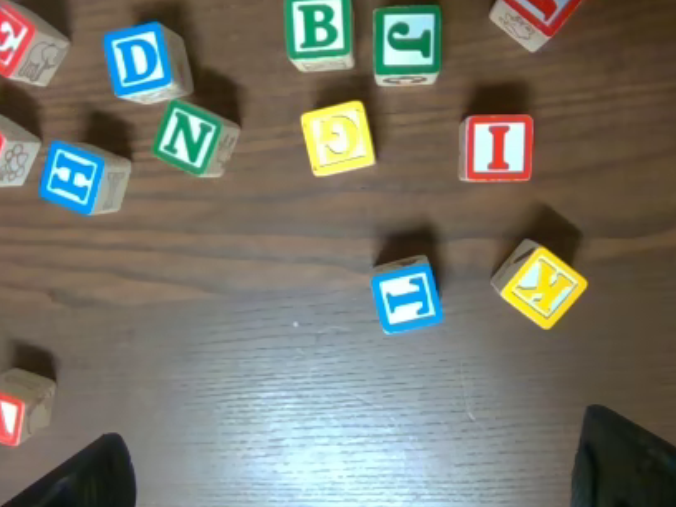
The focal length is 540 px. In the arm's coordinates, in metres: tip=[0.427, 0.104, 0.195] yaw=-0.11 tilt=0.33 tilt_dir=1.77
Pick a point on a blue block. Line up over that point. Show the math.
Blue block: pixel (403, 287)
Going straight down, the gripper lands at: (375, 298)
Error right in the image: about 0.013 m
Error up in the image: about 0.006 m
Image right, in the arm's axes = (cos(yaw), sin(yaw)) = (cos(-0.11), sin(-0.11)) = (0.994, -0.110)
Image up, in the arm's axes = (-sin(yaw), cos(yaw)) = (0.110, 0.994)
Move = error right * image right + error up * image up = 0.013 * (0.994, -0.110) + 0.006 * (0.110, 0.994) = (0.014, 0.005) m
Target = tip + move = (0.427, 0.104) + (0.014, 0.005) = (0.441, 0.109) m
Length of the move = sqrt(0.014^2 + 0.005^2) = 0.015 m
Already lined up (within 0.02 m)? 0.015 < 0.02, so yes
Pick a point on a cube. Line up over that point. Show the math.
Cube: pixel (535, 280)
Going straight down, the gripper lands at: (375, 298)
Error right in the image: about 0.076 m
Error up in the image: about 0.010 m
Image right, in the arm's axes = (cos(yaw), sin(yaw)) = (cos(-0.11), sin(-0.11)) = (0.994, -0.110)
Image up, in the arm's axes = (-sin(yaw), cos(yaw)) = (0.110, 0.994)
Move = error right * image right + error up * image up = 0.076 * (0.994, -0.110) + 0.010 * (0.110, 0.994) = (0.077, 0.002) m
Target = tip + move = (0.427, 0.104) + (0.077, 0.002) = (0.504, 0.106) m
Length of the move = sqrt(0.077^2 + 0.002^2) = 0.077 m
Already lined up (within 0.02 m)? 0.077 >= 0.02, so no
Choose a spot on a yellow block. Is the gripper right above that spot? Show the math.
Yellow block: pixel (337, 135)
Going straight down, the gripper lands at: (375, 298)
Error right in the image: about -0.019 m
Error up in the image: about 0.078 m
Image right, in the arm's axes = (cos(yaw), sin(yaw)) = (cos(-0.11), sin(-0.11)) = (0.994, -0.110)
Image up, in the arm's axes = (-sin(yaw), cos(yaw)) = (0.110, 0.994)
Move = error right * image right + error up * image up = -0.019 * (0.994, -0.110) + 0.078 * (0.110, 0.994) = (-0.010, 0.080) m
Target = tip + move = (0.427, 0.104) + (-0.010, 0.080) = (0.417, 0.184) m
Length of the move = sqrt((-0.010)^2 + 0.080^2) = 0.081 m
Lined up (within 0.02 m)? 0.081 >= 0.02, so no
